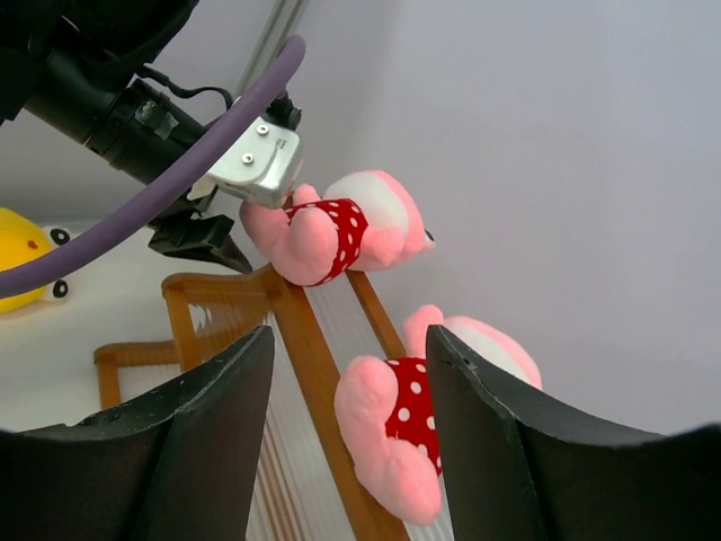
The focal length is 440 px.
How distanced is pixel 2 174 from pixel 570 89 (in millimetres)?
719

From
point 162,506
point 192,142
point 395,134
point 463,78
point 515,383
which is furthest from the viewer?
point 395,134

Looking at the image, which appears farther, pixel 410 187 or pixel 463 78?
pixel 410 187

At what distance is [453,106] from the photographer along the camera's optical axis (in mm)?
542

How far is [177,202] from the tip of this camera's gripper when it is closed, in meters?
0.191

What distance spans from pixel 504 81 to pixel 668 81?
0.160 meters

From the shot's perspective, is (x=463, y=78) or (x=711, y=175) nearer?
(x=711, y=175)

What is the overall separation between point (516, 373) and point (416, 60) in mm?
429

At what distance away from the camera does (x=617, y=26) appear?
42.9 centimetres

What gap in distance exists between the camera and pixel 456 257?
573 mm

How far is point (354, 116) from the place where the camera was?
2.074 ft

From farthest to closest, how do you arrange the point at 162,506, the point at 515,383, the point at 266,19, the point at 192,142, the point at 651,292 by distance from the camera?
the point at 266,19
the point at 651,292
the point at 192,142
the point at 515,383
the point at 162,506

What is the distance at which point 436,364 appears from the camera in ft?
0.432

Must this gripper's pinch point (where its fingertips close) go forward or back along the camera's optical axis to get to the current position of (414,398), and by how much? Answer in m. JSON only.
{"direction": "forward", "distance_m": 0.122}

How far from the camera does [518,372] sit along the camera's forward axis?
305 millimetres

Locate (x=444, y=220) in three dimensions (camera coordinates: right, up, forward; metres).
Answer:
(0.109, 0.070, 0.574)

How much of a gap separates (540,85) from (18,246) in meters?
0.604

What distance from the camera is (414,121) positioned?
0.577 m

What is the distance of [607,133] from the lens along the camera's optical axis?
448 mm

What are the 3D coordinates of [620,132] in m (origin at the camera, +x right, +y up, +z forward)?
(0.263, 0.143, 0.441)

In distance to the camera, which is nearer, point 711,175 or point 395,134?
point 711,175

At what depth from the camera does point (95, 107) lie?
9.92 inches

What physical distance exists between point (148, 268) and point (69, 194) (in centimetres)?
17.1

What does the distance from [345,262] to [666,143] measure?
13.16 inches

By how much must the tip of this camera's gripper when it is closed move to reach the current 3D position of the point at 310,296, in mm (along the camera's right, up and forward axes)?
(-45, -2, 281)

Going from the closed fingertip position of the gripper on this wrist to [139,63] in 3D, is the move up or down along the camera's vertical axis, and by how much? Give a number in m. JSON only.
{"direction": "up", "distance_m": 0.143}

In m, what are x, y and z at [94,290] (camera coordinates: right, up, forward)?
(-0.363, -0.022, 0.596)
